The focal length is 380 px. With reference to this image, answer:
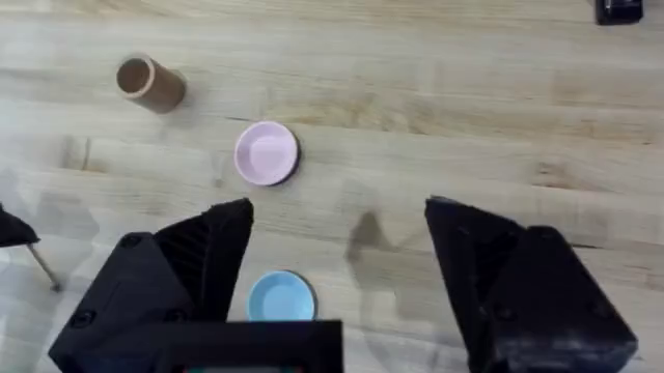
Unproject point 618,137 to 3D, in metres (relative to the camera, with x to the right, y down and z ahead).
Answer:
(0.298, -0.046, 0.399)

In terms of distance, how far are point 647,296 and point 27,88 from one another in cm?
81.9

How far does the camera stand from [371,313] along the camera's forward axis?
419 millimetres

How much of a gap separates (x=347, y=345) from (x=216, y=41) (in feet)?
1.364

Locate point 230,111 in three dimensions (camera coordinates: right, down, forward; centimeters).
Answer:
(-13.6, -8.9, 48.7)

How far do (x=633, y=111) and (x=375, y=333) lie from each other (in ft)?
1.193

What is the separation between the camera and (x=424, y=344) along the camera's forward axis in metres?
0.405

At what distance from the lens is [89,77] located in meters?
0.536

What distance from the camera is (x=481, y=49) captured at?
1.443ft

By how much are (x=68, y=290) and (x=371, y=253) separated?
398 millimetres

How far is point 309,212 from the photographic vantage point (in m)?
0.449

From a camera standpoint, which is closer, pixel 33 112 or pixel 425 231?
pixel 425 231

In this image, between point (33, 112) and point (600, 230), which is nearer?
point (600, 230)

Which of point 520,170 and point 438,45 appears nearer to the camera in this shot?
point 520,170

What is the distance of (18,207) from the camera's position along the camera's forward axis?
526 mm

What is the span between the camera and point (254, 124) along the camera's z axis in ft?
1.527

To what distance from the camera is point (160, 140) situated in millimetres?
500

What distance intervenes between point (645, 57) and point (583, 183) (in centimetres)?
15.4

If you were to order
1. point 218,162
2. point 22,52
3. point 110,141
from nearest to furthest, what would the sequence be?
1. point 218,162
2. point 110,141
3. point 22,52

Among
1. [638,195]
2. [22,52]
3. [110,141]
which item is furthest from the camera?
[22,52]

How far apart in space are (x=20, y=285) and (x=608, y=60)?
775 mm

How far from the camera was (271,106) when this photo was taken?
0.478m

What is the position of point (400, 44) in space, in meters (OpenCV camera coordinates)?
(0.078, -0.166, 0.459)
